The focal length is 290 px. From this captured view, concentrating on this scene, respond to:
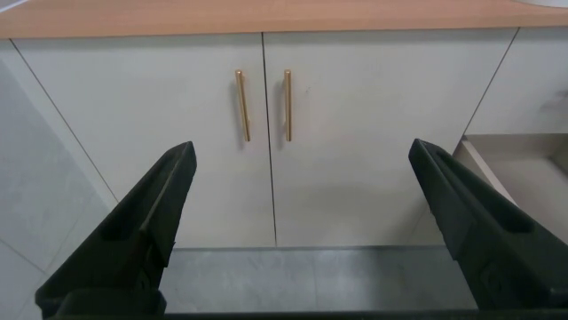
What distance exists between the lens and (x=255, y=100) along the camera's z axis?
517 millimetres

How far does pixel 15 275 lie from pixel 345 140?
0.615 metres

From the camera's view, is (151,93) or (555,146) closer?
(151,93)

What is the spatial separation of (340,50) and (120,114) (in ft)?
1.324

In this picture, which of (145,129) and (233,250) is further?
(233,250)

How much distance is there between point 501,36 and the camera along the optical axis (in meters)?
0.445

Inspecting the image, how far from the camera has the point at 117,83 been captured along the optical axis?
480 mm

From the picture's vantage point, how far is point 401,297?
0.871 metres

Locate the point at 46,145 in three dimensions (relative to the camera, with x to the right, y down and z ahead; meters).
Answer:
(-0.435, -0.033, 0.524)

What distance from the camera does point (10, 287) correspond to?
0.447 m

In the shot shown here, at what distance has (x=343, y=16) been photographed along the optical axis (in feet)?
1.357

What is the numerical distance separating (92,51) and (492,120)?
72.6 cm

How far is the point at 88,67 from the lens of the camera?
45.8 centimetres

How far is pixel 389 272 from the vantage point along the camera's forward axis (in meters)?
0.924

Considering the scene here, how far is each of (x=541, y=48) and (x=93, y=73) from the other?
2.399 ft

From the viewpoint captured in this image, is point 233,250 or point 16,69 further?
point 233,250

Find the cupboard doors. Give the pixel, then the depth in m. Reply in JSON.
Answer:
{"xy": [355, 133], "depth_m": 0.579}

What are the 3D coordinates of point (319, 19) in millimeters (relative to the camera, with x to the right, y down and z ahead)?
(52, -205, 407)
